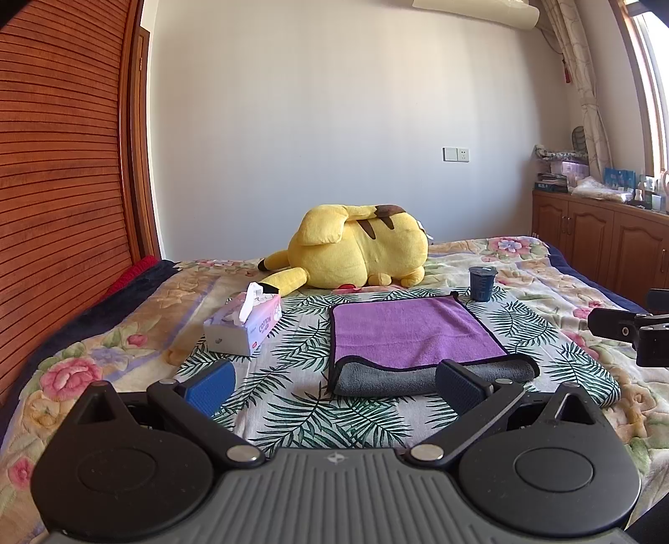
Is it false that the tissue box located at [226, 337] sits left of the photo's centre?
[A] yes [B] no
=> B
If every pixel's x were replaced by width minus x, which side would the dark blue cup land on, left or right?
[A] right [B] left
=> B
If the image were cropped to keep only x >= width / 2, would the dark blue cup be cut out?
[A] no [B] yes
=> A
